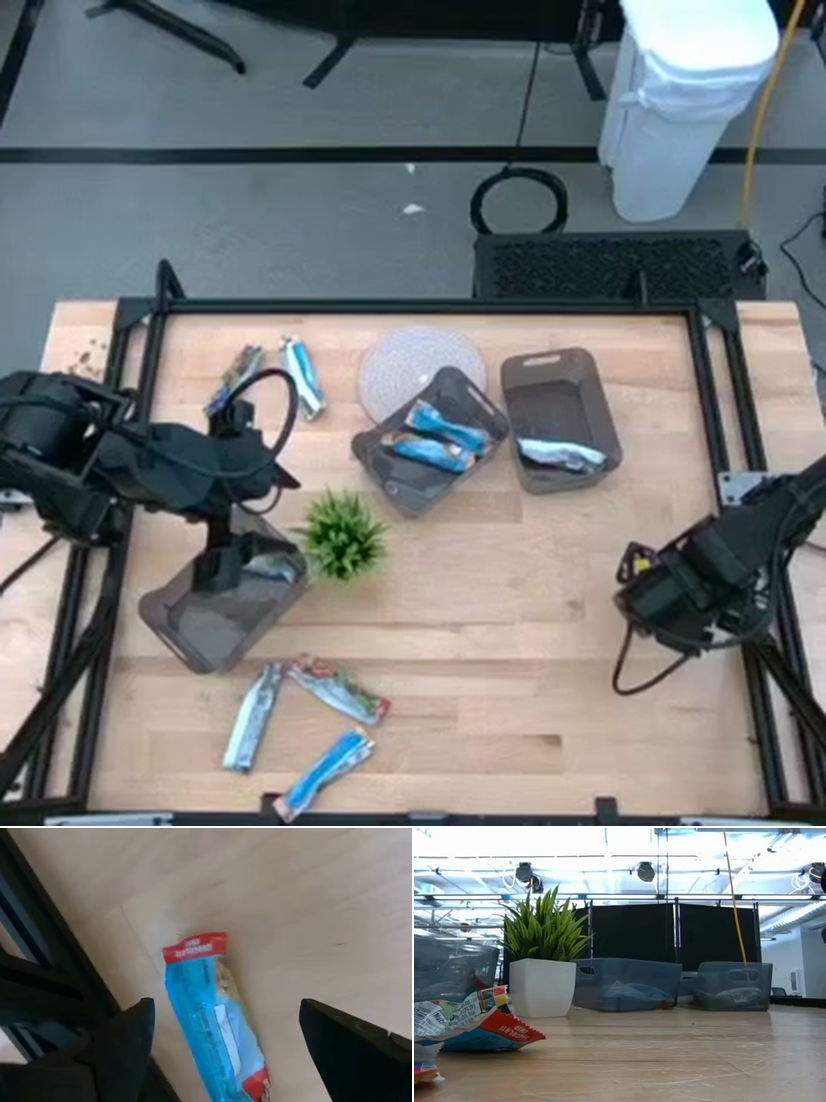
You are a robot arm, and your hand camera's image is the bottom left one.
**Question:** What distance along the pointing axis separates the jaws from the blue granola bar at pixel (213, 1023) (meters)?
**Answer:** Around 0.015 meters forward.

